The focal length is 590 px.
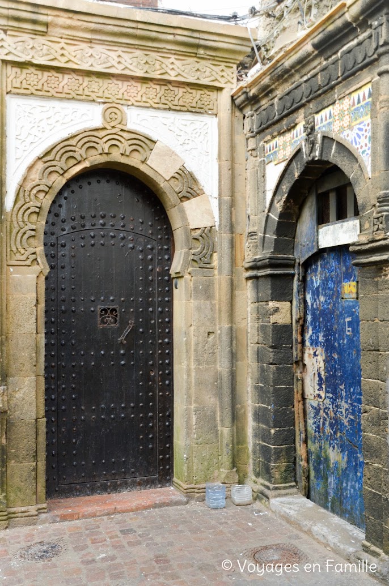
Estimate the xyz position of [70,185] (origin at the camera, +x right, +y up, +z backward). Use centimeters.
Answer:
(-118, 102, -564)

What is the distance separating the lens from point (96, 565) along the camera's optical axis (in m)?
4.27

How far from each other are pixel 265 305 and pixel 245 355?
1.99 ft

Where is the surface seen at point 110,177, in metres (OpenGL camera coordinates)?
(-0.82, 1.13, -5.79)

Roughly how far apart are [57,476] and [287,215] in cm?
324

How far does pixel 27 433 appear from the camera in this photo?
5.16 metres

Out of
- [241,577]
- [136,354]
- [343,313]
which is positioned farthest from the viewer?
[136,354]

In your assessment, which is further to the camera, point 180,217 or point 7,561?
point 180,217

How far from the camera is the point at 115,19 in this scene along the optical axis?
17.6 feet

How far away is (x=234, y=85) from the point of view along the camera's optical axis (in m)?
5.92

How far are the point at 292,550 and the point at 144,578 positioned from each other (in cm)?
118

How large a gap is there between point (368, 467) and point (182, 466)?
2.12 metres

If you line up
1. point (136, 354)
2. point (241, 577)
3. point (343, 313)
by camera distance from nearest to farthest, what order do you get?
point (241, 577) < point (343, 313) < point (136, 354)

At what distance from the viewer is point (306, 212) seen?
5.43 meters

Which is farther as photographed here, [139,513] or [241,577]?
[139,513]

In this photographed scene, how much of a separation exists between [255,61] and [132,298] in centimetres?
274

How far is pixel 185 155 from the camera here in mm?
5809

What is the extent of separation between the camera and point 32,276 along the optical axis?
5219 mm

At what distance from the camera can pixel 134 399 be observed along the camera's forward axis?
580cm

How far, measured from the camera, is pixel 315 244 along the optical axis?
5.27 m

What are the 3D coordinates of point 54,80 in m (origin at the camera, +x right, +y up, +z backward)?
(-1.27, 1.93, -5.37)

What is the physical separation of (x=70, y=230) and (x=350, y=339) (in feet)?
9.01

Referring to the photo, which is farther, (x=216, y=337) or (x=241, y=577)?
(x=216, y=337)
